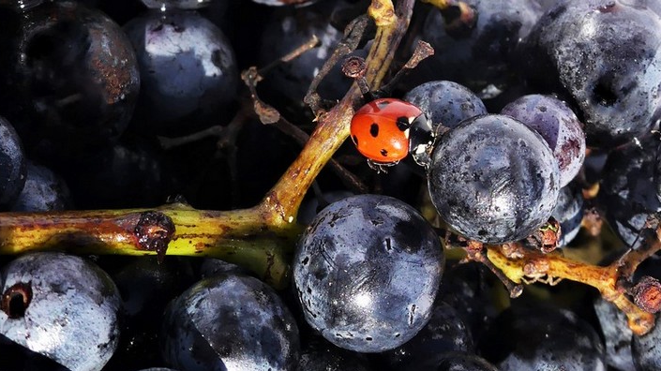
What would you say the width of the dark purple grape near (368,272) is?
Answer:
14 millimeters.
